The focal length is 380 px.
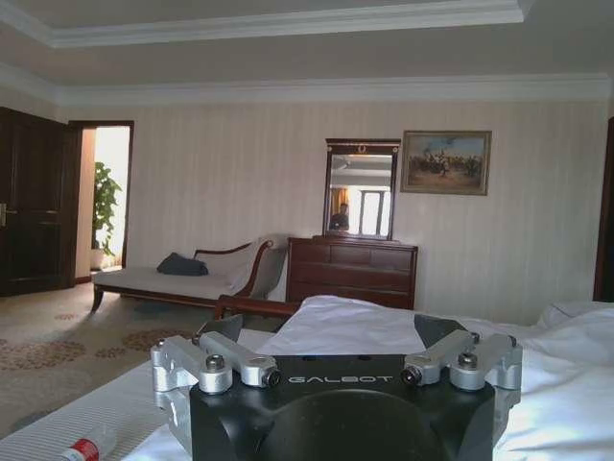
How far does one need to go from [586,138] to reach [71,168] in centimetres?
533.7

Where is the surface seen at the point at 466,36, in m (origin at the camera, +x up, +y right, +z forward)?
(1.476, 1.166, 2.771)

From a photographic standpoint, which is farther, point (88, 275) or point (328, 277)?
point (88, 275)

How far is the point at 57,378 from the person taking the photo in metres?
2.18

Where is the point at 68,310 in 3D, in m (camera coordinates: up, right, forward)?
(-0.710, -2.294, 3.606)

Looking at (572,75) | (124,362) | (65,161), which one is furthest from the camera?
(65,161)

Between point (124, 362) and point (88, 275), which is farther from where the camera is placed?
point (88, 275)

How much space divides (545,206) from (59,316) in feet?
14.63

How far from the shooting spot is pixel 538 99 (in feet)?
11.07

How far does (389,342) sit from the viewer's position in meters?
1.24

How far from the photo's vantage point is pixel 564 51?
2919 millimetres

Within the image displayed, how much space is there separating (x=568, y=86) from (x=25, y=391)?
4.56 m

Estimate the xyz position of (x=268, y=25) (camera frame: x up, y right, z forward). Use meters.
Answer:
(1.633, -0.311, 2.919)

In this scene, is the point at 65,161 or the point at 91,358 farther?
the point at 65,161

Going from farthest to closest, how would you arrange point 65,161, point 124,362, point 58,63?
point 65,161
point 58,63
point 124,362

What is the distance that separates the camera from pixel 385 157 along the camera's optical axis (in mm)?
3658

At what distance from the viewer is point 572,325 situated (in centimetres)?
76.4

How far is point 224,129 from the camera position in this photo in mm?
4073

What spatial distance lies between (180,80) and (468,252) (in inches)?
134.94

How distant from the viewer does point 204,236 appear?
13.570ft

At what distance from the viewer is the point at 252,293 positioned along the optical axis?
3299 mm

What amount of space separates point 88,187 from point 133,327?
8.012 ft

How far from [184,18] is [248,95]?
1.09 metres
